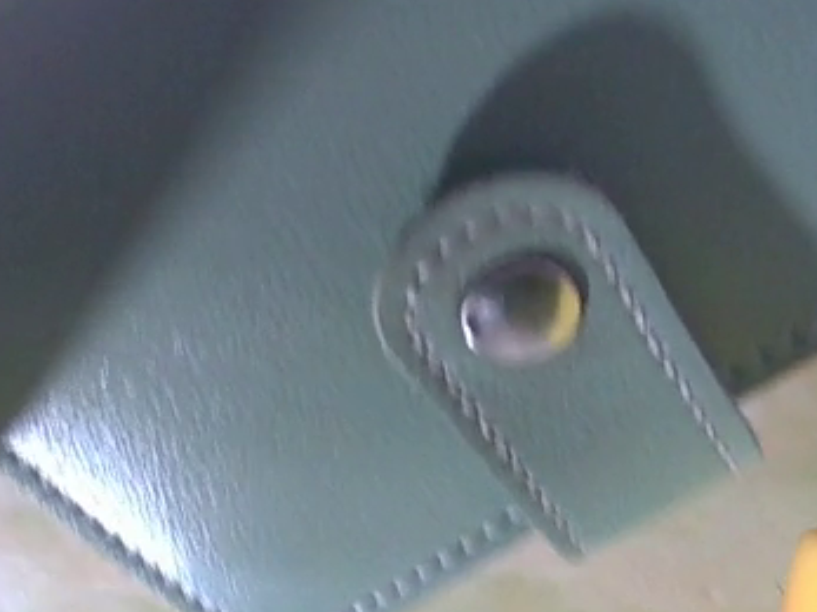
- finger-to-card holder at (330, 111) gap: 2 inches
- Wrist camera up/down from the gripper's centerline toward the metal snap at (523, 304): up
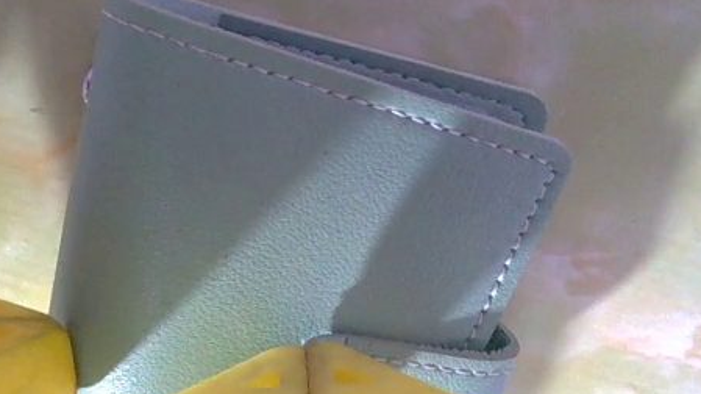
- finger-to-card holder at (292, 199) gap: 1 inch
